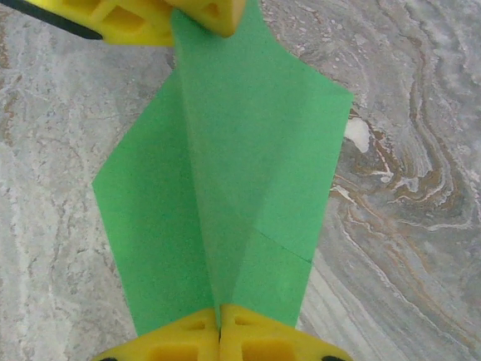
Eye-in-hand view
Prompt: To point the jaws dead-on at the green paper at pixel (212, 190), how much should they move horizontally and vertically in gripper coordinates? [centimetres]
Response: left 0.2, up 2.0

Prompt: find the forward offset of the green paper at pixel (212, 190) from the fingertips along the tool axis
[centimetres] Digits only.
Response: 4.8

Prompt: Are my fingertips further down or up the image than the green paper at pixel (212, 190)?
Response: down

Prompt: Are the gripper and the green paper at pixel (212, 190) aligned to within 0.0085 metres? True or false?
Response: false

